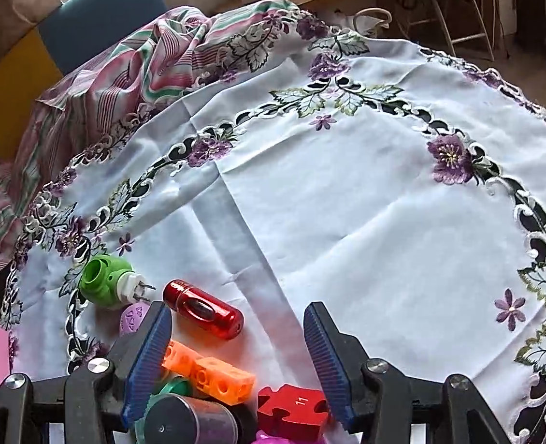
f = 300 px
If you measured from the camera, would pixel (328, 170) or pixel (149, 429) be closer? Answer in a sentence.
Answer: Weighing pixel (328, 170) against pixel (149, 429) for camera distance, the nearer is pixel (149, 429).
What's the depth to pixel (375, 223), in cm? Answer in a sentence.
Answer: From the look of it, pixel (375, 223) is 23.0 centimeters from the camera.
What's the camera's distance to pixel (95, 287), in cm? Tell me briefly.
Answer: From the lens, pixel (95, 287) is about 23.5 centimeters away.
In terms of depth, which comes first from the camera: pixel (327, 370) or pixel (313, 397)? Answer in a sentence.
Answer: Between pixel (327, 370) and pixel (313, 397), the one more in the foreground is pixel (327, 370).
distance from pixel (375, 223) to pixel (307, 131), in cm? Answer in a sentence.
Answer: The segment joining pixel (375, 223) and pixel (307, 131) has a length of 14.2 centimeters.
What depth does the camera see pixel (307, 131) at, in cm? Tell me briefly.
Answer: The depth at pixel (307, 131) is 32.0 centimeters.
